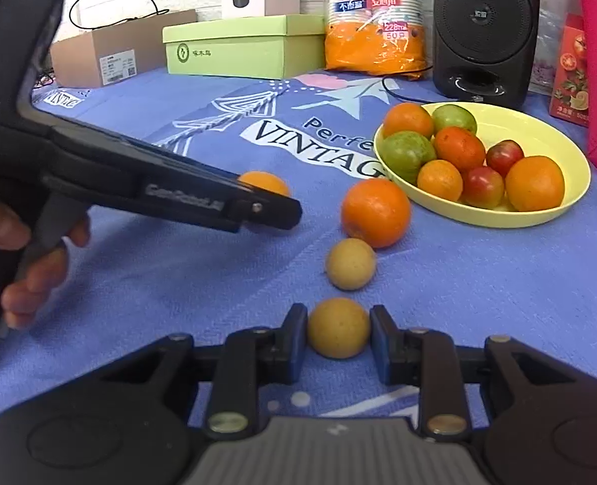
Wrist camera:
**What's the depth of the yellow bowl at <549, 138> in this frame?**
about 0.279 m

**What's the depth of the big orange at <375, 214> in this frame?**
about 0.194 m

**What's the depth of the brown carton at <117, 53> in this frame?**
about 0.599 m

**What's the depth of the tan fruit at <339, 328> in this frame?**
about 0.129 m

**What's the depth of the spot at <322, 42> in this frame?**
about 0.501 m

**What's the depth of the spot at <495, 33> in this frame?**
about 0.322 m

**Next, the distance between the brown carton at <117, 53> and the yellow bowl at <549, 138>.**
about 0.723 m

